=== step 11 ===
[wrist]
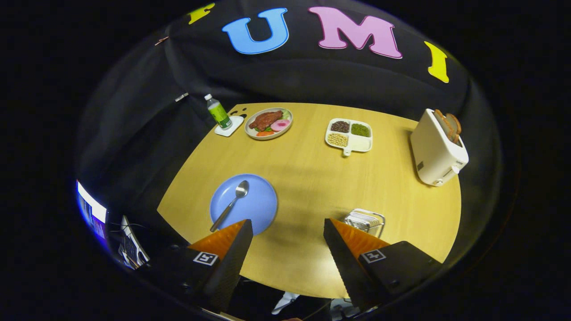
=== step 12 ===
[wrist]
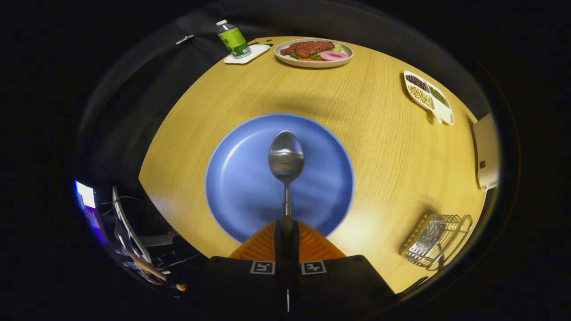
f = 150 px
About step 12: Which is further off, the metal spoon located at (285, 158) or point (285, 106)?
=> Point (285, 106)
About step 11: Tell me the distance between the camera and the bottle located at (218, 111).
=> Around 0.552m
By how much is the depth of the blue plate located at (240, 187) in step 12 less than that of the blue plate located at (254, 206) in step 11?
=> 0.162m
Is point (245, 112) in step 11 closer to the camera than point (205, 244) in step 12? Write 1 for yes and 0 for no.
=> 0
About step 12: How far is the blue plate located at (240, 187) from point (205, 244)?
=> Around 0.163m
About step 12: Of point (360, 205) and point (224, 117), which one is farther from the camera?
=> Point (224, 117)
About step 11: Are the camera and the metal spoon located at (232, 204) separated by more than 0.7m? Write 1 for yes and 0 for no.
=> 0
